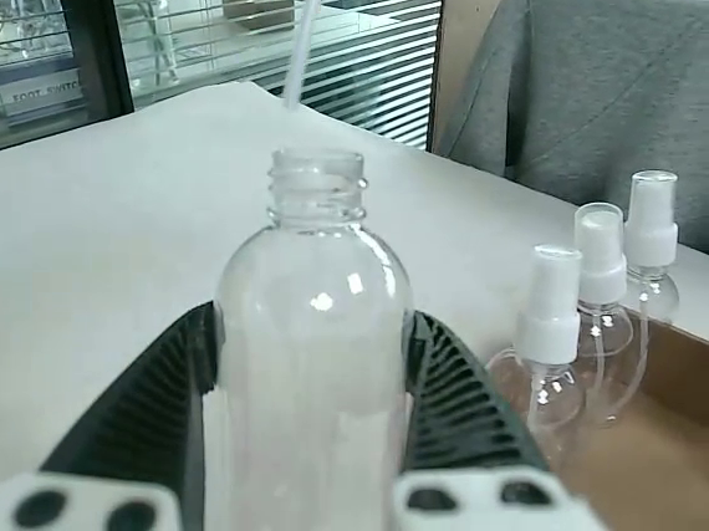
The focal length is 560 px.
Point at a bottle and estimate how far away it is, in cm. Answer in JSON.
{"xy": [315, 312], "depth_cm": 11.7}
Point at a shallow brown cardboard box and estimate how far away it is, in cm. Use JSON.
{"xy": [641, 469], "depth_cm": 30.4}
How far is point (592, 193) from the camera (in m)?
0.535
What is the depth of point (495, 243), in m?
0.475
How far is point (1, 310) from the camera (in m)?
0.399
